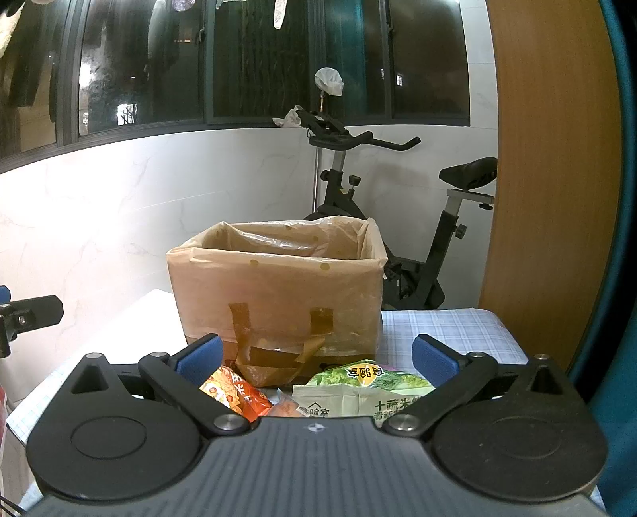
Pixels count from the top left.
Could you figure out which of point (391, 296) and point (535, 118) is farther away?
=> point (391, 296)
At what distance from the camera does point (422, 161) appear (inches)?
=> 50 inches
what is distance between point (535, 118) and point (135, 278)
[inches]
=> 59 inches
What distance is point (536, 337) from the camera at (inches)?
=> 23 inches
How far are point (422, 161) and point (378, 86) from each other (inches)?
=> 24 inches
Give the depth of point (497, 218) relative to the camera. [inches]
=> 23 inches
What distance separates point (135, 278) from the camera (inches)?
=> 45 inches
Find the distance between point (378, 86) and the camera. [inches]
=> 58 inches
